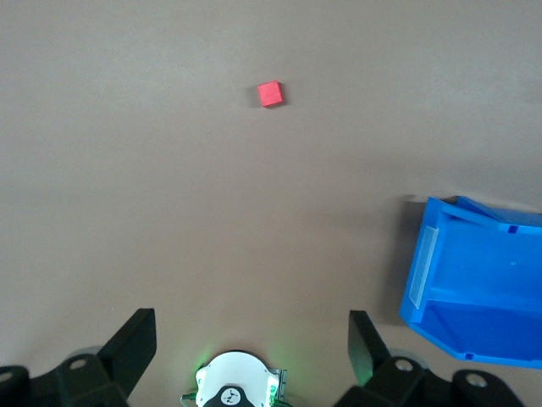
Query: In this image, is the red cube less than 100 cm from the tips of the fingers? Return a boolean.
Result: true
